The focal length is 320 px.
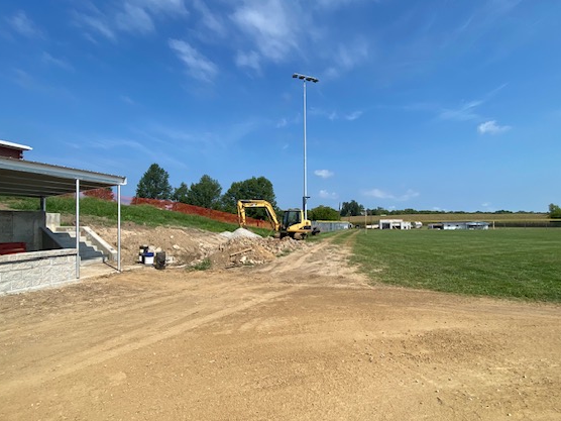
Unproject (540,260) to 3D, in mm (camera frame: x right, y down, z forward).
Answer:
(12301, 2425, 15368)

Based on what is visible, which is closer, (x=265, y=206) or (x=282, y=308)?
(x=282, y=308)

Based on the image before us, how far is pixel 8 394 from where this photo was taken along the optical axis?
3704 mm

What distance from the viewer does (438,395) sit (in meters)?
3.64

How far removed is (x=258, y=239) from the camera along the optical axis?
2544 cm

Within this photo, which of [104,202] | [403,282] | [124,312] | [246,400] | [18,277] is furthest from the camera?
[104,202]

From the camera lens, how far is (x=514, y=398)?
355 centimetres

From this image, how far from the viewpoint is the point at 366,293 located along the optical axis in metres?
9.15

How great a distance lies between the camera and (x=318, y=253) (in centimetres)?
2041

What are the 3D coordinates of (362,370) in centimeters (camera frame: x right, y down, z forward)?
(110, 214, 425)

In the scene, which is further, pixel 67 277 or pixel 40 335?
pixel 67 277

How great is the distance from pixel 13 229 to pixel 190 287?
975cm

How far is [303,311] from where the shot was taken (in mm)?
7191

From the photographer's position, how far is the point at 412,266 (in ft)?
47.9

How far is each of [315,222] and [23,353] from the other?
219ft

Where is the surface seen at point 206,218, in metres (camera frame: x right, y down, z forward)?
(-8.63, 1.02, 37.20)

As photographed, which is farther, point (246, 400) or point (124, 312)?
point (124, 312)

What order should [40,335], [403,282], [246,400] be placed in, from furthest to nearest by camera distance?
1. [403,282]
2. [40,335]
3. [246,400]

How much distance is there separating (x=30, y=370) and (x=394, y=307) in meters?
6.86

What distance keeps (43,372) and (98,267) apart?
1013 cm

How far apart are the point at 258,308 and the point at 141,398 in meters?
4.05

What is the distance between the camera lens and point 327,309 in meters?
7.35

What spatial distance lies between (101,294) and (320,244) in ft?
67.8
